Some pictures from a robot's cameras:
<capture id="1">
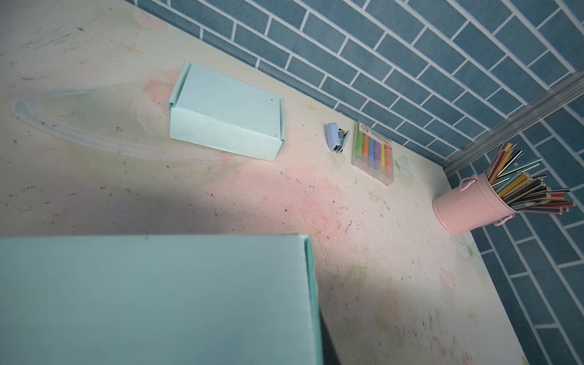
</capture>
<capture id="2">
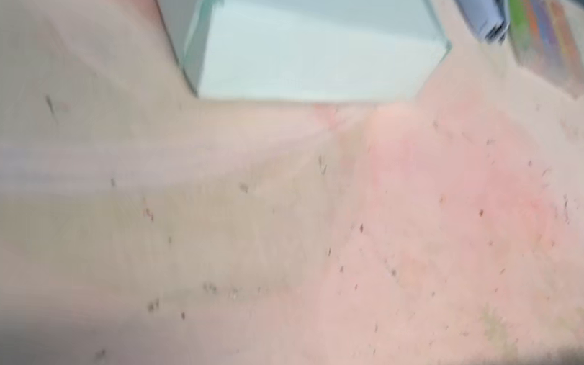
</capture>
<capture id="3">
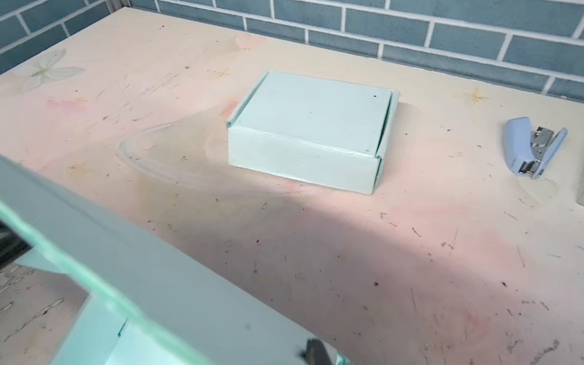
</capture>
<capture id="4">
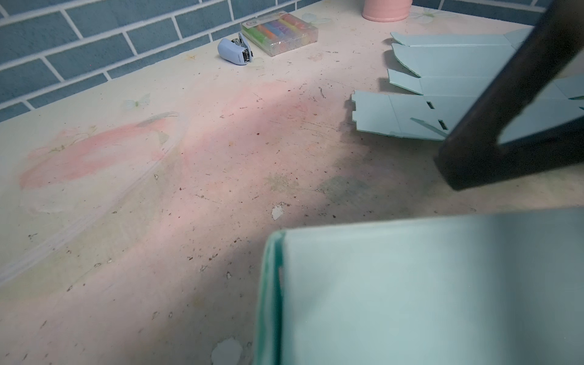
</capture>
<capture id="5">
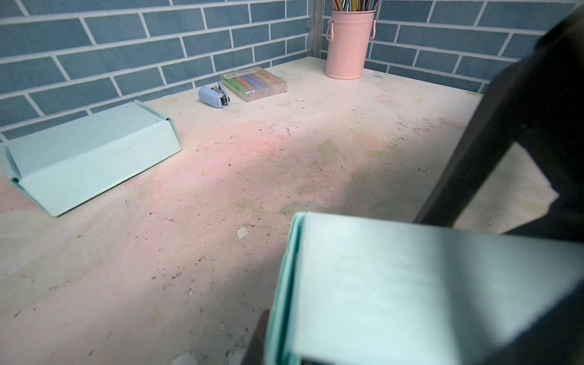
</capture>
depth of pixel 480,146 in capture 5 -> 6.9 centimetres
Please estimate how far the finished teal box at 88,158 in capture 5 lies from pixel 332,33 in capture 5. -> 49.8 centimetres
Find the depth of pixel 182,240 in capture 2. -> 20.3 centimetres
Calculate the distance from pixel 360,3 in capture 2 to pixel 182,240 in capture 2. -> 14.9 centimetres
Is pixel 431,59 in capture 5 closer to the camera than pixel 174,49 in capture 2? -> no
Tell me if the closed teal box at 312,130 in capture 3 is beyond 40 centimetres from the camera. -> no
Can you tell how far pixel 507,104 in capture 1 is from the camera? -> 51.9 centimetres
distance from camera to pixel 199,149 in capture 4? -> 23.5 centimetres
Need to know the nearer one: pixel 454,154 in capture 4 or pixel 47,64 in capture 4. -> pixel 454,154 in capture 4
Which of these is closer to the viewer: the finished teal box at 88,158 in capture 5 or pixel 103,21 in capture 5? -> the finished teal box at 88,158 in capture 5
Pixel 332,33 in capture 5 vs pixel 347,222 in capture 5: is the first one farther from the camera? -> yes
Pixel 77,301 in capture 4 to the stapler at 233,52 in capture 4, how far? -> 35.9 centimetres
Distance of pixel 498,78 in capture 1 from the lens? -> 47.5 centimetres
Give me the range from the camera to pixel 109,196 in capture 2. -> 20.0 centimetres
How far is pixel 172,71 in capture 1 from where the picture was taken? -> 34.3 centimetres
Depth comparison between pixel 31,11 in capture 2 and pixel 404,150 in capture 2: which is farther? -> pixel 404,150 in capture 2
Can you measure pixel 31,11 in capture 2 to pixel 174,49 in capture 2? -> 5.2 centimetres
